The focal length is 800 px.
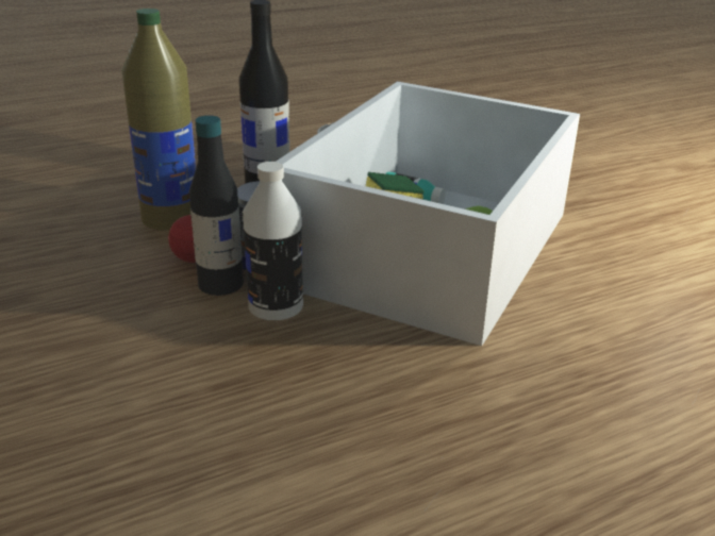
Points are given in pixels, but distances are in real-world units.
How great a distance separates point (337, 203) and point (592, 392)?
37.0 cm

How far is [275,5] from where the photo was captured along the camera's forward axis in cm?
246.4

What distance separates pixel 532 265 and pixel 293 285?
1.185 feet

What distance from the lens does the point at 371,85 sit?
1.826 metres

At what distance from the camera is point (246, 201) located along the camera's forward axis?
41.55 inches

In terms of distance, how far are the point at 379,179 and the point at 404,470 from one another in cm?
47.9

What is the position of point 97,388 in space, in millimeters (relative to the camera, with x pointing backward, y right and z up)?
(-896, -286, -133)

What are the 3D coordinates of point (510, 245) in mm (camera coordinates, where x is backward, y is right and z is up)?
(-980, 187, 28)

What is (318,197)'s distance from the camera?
3.229 feet

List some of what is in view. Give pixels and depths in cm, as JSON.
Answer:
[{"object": "bottle", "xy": [159, 123], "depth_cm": 112.8}]

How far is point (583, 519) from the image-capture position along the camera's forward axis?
743mm

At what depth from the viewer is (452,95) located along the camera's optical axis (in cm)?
126.3

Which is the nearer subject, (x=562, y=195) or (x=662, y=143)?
(x=562, y=195)

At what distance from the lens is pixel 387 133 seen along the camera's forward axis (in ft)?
4.248

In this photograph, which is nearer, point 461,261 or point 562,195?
point 461,261

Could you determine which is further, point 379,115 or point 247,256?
point 379,115

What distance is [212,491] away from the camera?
76.8 centimetres

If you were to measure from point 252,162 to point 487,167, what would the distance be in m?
0.378
